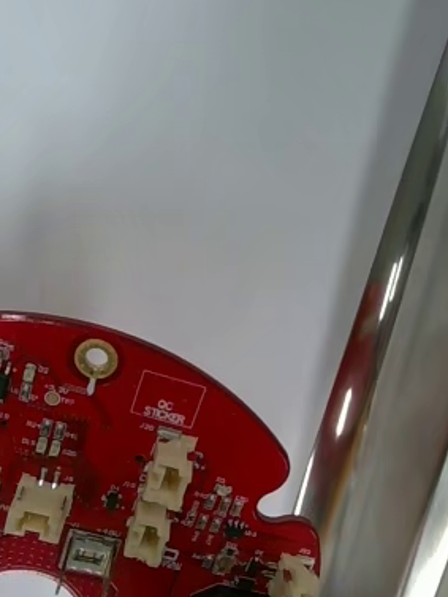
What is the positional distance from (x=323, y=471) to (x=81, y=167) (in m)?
0.095

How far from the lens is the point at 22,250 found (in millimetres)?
138

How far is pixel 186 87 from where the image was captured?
0.448ft

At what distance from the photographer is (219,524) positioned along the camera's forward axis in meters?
0.106

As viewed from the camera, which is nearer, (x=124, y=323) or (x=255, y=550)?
(x=255, y=550)

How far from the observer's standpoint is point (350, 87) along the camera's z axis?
142mm

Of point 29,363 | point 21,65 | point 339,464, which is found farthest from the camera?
point 339,464

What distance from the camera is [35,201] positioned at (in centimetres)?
13.7

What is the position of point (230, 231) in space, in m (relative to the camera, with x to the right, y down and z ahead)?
(0.001, -0.015, 0.145)

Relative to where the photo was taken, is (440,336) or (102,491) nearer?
(102,491)

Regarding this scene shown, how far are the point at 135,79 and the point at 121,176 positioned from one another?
0.065 feet

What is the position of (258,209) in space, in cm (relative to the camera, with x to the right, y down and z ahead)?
(0.8, -2.0, 14.5)

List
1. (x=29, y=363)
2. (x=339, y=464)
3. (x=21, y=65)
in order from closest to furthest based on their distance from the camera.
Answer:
(x=29, y=363) < (x=21, y=65) < (x=339, y=464)

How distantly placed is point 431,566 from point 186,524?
0.068 metres

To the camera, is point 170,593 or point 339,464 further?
point 339,464

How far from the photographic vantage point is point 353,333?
0.154 m

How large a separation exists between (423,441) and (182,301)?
64 millimetres

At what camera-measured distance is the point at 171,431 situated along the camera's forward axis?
0.331 feet

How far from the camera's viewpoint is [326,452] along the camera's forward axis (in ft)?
0.518

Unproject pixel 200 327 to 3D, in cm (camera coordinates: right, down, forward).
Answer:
(-0.6, 0.7, 14.8)

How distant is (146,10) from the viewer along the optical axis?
0.132 m

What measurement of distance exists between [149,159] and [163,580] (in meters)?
0.086

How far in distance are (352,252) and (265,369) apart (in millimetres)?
35
